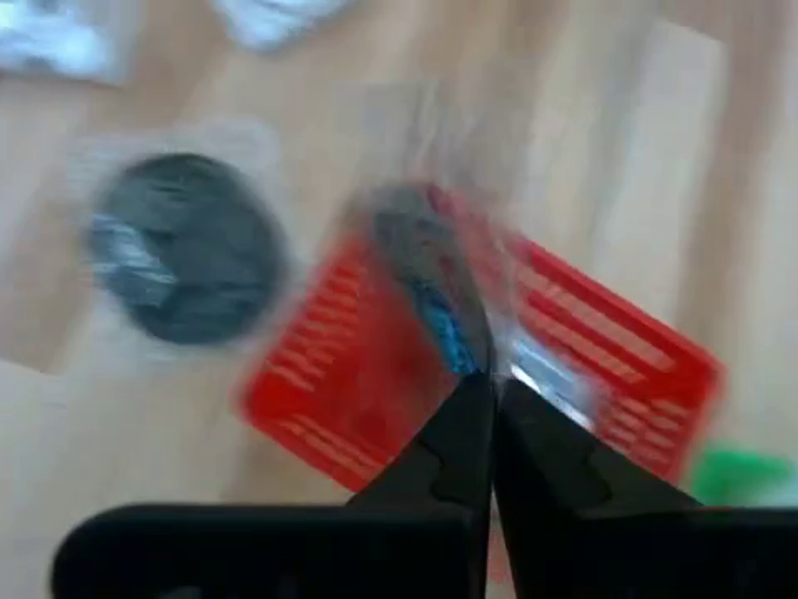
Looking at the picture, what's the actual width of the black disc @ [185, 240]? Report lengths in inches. 3.0
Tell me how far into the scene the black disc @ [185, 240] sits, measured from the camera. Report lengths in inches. 9.8
